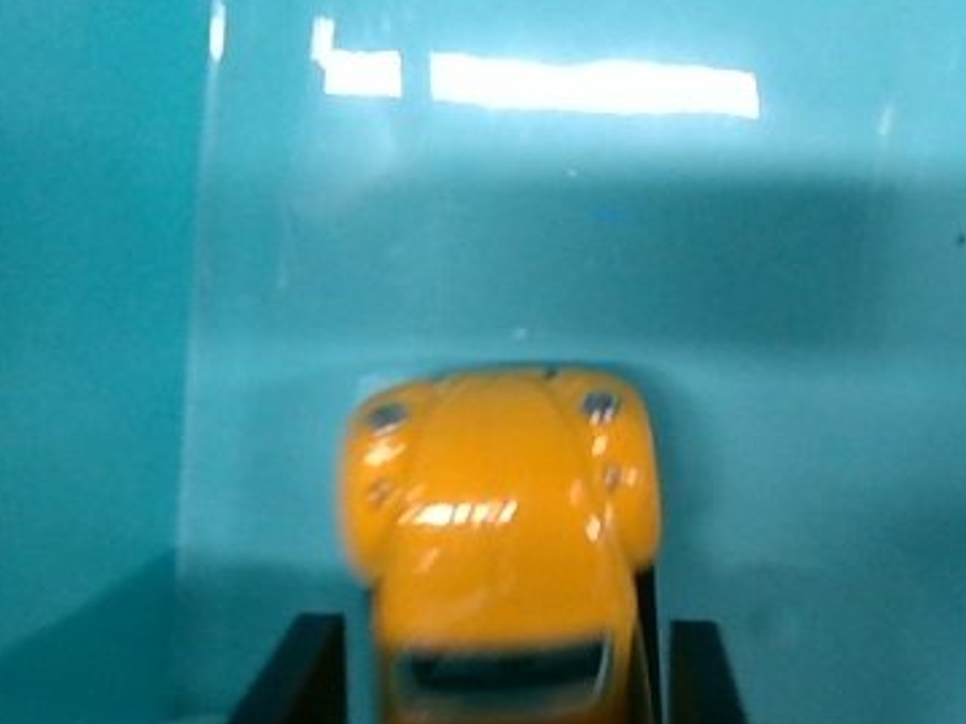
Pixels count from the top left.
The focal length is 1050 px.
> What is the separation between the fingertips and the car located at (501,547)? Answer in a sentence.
The gap between the jaw tips and the car located at (501,547) is about 3.8 centimetres.
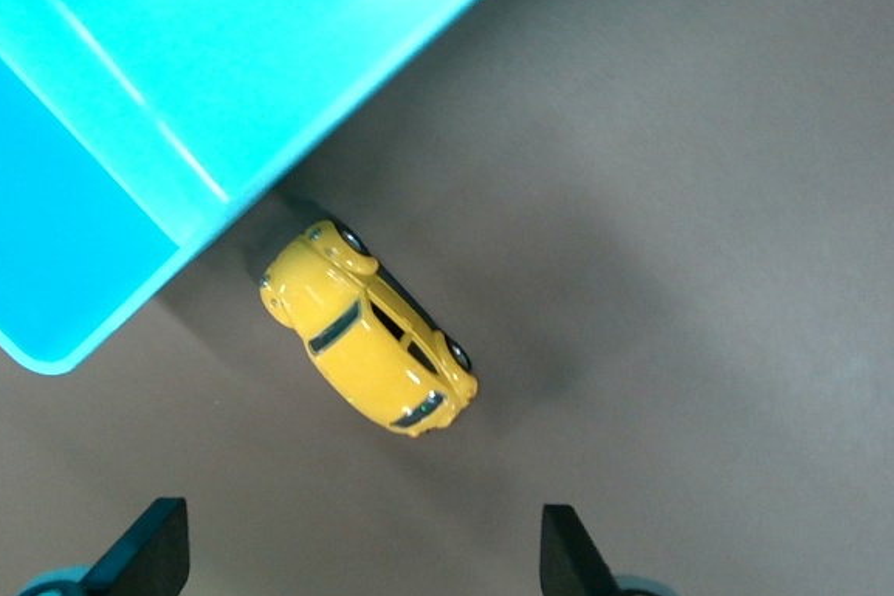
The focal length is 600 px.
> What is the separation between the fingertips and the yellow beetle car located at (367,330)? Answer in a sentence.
The gap between the jaw tips and the yellow beetle car located at (367,330) is about 9.6 centimetres.
